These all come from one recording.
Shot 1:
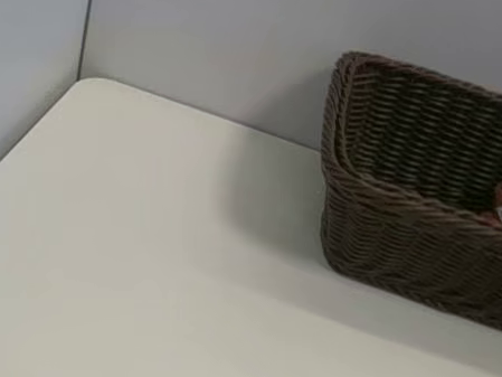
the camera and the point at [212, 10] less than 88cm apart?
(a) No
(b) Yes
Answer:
(b) Yes
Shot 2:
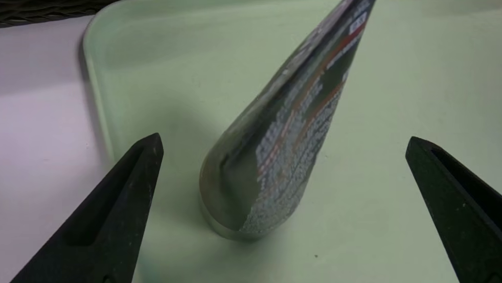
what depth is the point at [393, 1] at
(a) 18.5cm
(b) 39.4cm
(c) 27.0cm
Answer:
(c) 27.0cm
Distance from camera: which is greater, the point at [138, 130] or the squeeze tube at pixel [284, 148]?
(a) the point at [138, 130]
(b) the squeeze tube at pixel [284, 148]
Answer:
(a) the point at [138, 130]
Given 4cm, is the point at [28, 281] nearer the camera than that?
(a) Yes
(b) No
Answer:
(b) No
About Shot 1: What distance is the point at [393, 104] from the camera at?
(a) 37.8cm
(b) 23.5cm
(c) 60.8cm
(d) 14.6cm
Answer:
(c) 60.8cm
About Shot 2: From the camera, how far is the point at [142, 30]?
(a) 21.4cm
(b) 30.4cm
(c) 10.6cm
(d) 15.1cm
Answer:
(a) 21.4cm
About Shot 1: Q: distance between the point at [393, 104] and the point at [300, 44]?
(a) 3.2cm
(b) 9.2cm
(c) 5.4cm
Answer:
(b) 9.2cm
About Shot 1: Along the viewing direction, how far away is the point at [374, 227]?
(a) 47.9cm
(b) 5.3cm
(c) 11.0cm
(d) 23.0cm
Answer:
(a) 47.9cm
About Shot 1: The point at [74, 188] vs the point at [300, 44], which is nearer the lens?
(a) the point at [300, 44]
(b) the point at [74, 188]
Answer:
(b) the point at [74, 188]
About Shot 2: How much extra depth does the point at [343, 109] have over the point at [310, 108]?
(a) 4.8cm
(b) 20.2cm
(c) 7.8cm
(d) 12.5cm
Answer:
(d) 12.5cm
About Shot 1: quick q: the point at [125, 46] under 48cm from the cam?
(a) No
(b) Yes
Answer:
(a) No
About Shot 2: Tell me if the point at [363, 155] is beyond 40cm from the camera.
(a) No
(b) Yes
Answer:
(a) No
